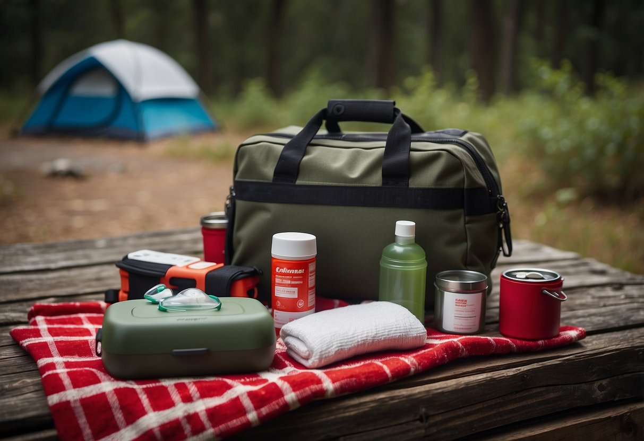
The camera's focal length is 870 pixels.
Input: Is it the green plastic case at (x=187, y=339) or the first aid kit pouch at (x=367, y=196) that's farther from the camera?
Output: first aid kit pouch
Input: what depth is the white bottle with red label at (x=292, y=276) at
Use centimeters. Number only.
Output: 114.5
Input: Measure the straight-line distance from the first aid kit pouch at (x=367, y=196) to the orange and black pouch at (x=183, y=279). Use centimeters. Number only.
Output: 28.0
